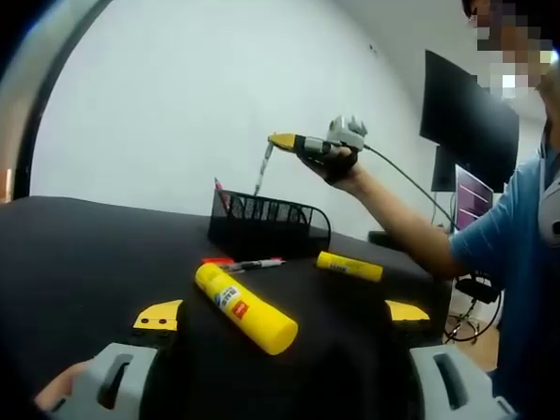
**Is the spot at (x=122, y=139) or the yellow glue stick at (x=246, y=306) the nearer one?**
The yellow glue stick at (x=246, y=306)

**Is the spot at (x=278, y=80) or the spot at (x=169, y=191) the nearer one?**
The spot at (x=169, y=191)

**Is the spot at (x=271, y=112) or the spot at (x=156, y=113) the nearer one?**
The spot at (x=156, y=113)

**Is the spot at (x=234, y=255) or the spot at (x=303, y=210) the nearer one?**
The spot at (x=234, y=255)

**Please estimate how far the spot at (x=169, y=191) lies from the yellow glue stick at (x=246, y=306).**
22.4 inches

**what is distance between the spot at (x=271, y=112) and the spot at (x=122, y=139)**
22.4 inches

